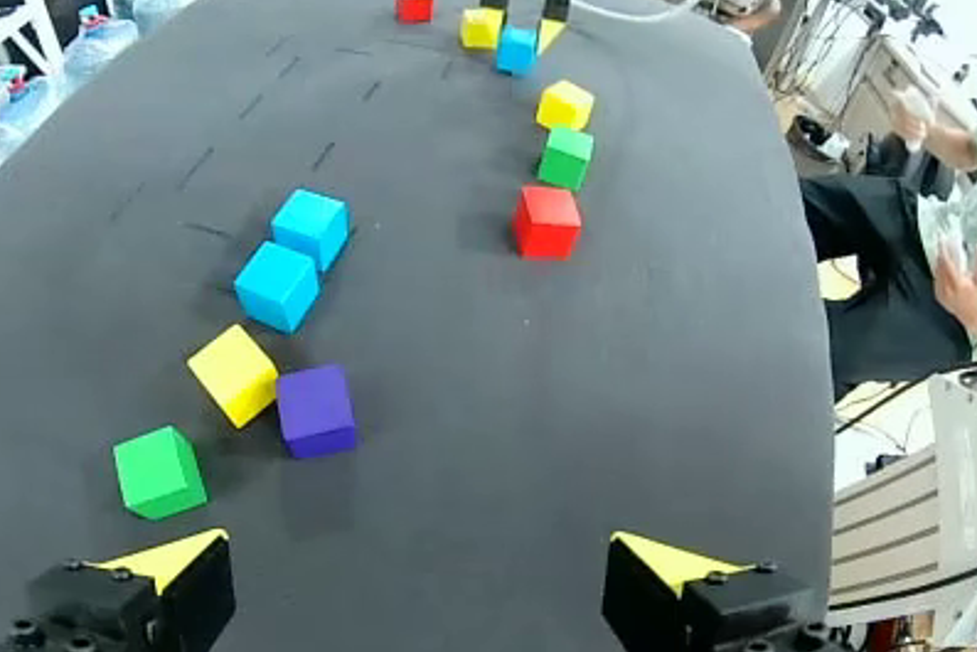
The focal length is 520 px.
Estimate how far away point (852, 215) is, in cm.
73.2
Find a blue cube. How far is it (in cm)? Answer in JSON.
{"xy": [276, 289], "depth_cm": 24.2}
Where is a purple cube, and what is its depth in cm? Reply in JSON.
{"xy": [313, 399], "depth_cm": 21.6}
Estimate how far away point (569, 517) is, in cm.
22.5
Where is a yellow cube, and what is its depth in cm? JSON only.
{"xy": [237, 375], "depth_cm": 21.9}
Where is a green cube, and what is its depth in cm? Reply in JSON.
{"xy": [156, 463], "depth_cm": 19.7}
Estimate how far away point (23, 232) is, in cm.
29.3
